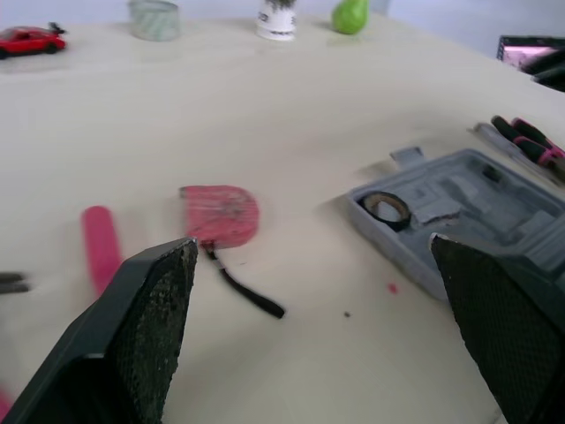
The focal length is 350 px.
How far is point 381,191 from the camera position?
310 mm

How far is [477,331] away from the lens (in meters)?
0.082

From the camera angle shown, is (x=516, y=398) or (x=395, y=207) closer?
(x=516, y=398)

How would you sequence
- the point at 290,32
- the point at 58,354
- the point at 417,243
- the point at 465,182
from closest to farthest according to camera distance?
1. the point at 58,354
2. the point at 417,243
3. the point at 465,182
4. the point at 290,32

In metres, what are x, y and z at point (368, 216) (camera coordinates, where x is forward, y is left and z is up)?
(0.274, -0.066, -0.001)

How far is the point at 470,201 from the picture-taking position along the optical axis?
32.8cm

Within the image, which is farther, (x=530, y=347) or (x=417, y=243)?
(x=417, y=243)

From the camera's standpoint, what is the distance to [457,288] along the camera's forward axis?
0.092m

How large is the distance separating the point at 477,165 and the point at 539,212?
86mm

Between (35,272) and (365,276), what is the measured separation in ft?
0.705

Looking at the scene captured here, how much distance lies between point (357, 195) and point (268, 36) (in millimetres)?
510

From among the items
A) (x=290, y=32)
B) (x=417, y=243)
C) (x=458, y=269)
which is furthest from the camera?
(x=290, y=32)

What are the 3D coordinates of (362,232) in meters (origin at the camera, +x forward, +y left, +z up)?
(0.281, -0.062, -0.014)

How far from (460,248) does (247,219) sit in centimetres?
18.0

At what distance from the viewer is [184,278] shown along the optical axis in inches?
3.64

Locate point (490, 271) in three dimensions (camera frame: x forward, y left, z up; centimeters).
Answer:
(7.6, -4.5, -1.3)

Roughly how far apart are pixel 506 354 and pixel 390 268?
18.7 centimetres

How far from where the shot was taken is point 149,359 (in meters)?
0.068

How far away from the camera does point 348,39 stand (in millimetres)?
748

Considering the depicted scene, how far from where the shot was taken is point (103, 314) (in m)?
0.061

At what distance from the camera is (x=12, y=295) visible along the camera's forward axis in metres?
0.197

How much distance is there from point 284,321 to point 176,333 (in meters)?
0.139

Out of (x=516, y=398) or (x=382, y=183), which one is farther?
(x=382, y=183)
